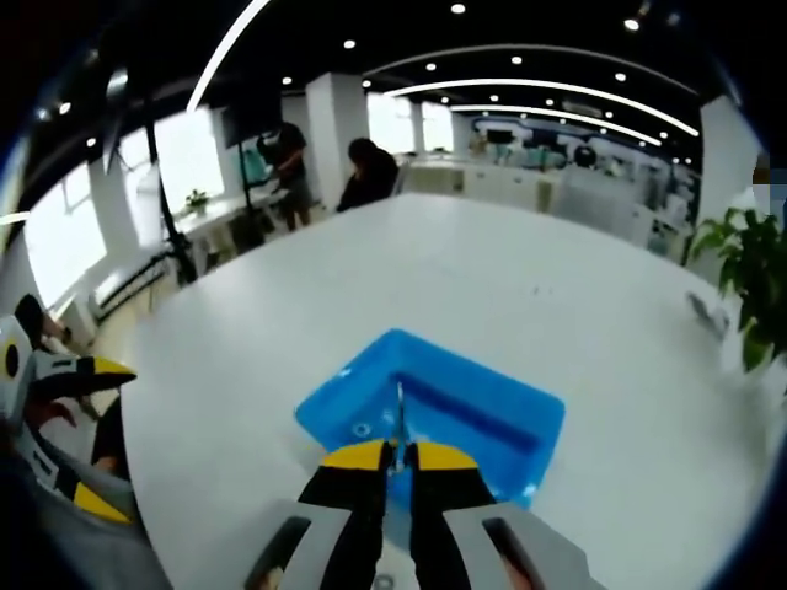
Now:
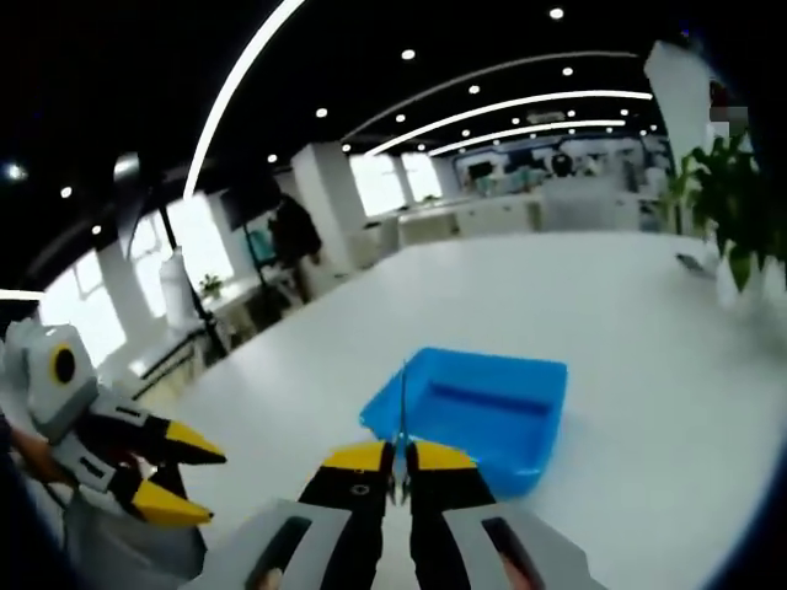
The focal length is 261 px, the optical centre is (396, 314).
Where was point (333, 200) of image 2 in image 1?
[340, 132]
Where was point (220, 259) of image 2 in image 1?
[213, 175]
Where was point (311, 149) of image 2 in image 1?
[330, 78]
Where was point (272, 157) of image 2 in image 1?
[287, 80]
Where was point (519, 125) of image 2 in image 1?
[552, 108]
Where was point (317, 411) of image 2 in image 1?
[262, 373]
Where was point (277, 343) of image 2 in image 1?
[241, 277]
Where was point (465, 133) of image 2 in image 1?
[493, 98]
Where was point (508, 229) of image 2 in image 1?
[514, 201]
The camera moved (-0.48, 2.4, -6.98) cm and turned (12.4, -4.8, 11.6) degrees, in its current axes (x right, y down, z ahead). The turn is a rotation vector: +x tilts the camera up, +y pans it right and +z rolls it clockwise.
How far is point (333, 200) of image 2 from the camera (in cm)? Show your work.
In image 1: (340, 132)
Lens distortion: too large to triangulate
Depth by eye ≈ 352.2 cm
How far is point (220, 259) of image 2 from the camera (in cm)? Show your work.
In image 1: (213, 175)
Lens distortion: too large to triangulate
Depth by eye ≈ 337.8 cm
